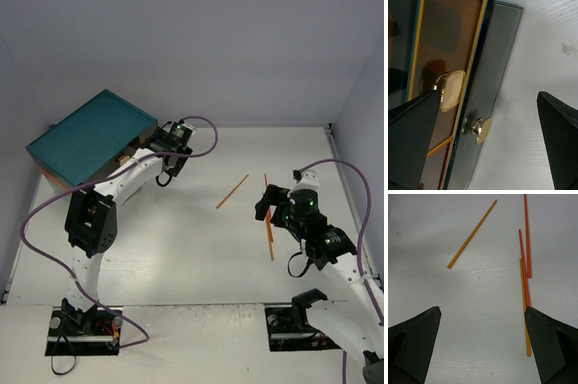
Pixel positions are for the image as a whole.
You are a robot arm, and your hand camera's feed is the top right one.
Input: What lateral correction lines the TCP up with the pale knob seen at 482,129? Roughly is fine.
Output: 11 millimeters left
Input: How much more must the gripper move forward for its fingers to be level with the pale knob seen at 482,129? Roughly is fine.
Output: approx. 23 millimeters
